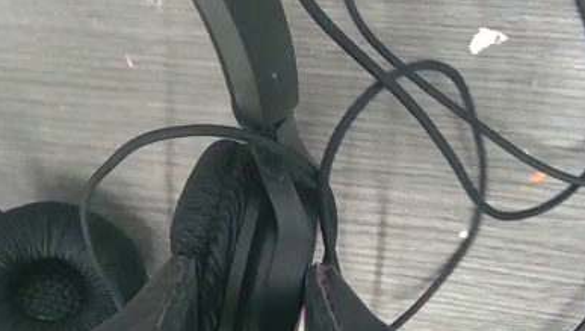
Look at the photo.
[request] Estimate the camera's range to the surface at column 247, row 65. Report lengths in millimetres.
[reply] It's roughly 137 mm from the lens.
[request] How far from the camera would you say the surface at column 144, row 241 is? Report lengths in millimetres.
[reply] Approximately 246 mm.
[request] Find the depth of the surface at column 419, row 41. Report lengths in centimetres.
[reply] That's 20.6 cm.
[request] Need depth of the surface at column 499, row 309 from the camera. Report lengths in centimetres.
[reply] Around 22.6 cm.
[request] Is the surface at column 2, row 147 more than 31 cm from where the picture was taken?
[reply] no
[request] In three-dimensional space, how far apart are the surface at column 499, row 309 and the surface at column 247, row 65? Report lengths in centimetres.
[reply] Estimated: 13.9 cm.
